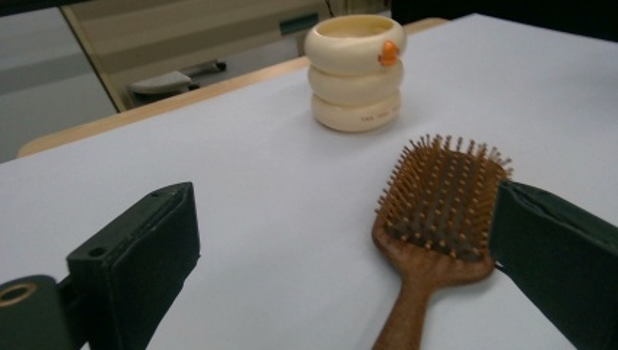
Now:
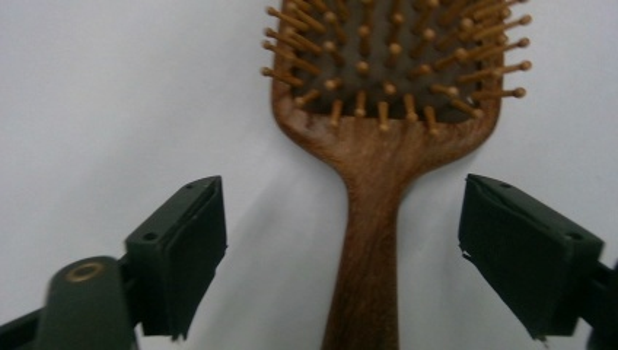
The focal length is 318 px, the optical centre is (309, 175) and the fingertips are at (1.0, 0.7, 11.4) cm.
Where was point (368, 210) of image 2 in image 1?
[411, 289]
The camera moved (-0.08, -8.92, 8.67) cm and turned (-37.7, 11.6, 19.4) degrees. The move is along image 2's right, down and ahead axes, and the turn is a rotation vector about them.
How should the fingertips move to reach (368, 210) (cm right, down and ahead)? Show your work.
Match in image 1: (411, 289)
Lens distortion: small
Corrected for the turn = (411, 289) rotated by (37.7, -11.6, -19.4) degrees = (338, 46)
Disparity in y = 46 - 210 = -164 px
Pixels from centre = 46 - 175 = -129 px
Depth = (focal length × move down - pixels from centre × move ahead) / disparity = (318 × (-8.92) - (-129) × 8.67) / (-164) = (-2836.56 - (-1118.43)) / (-164) = -1718.13 / (-164) = 10.5 cm
Right of the camera = (x - centre x) × depth / focal length = (368 - 309) × 10.5 / 318 = 1.9 cm
Down from the camera = (y - centre y) × depth / focal length = (210 - 175) × 10.5 / 318 = 1.2 cm
Offset = (right, down, depth) - fingertips = (1.9, 1.2, 10.5) - (1.0, 0.7, 11.4) = (0.9, 0.5, -0.9) cm
Between the fingers? yes
